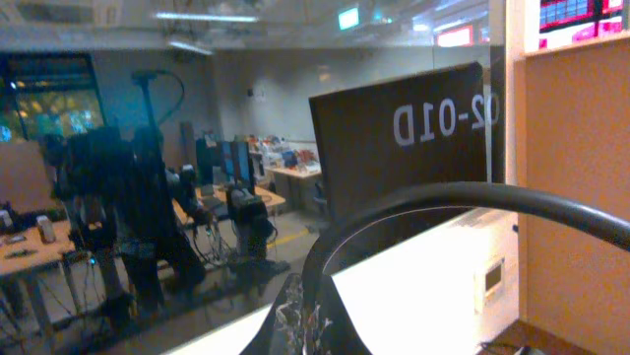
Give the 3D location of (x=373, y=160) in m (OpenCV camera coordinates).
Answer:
(0.122, -0.038, 0.674)

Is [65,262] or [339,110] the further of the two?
[339,110]

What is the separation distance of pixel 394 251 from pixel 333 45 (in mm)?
457

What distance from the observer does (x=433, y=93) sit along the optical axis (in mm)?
740

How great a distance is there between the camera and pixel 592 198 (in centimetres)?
77.1

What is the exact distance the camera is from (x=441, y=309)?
77.0cm

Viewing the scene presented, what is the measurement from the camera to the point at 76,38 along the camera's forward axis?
0.43m

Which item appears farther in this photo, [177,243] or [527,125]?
[527,125]

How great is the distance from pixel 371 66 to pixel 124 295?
59.9 centimetres

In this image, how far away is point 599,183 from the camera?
2.465 ft

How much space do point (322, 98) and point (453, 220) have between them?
50.7 cm

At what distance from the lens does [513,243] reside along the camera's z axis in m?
0.93

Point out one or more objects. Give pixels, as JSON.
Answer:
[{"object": "thick black cord", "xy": [473, 195]}]

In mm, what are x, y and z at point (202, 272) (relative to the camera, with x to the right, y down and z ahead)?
(-193, 161, 542)

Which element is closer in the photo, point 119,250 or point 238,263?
point 119,250

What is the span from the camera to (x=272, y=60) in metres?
0.55

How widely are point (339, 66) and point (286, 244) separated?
35.2 cm

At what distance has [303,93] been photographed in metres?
0.58
